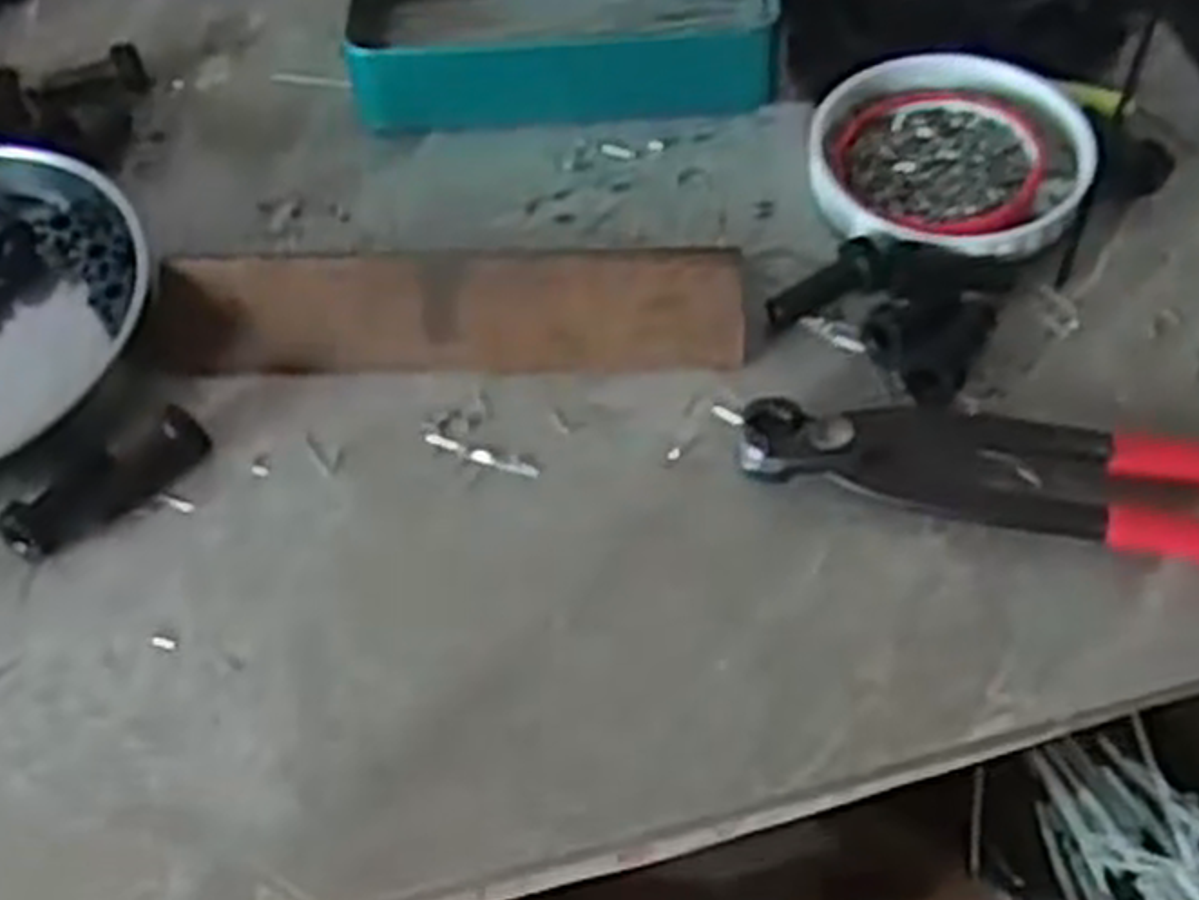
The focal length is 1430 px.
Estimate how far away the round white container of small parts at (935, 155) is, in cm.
48.1
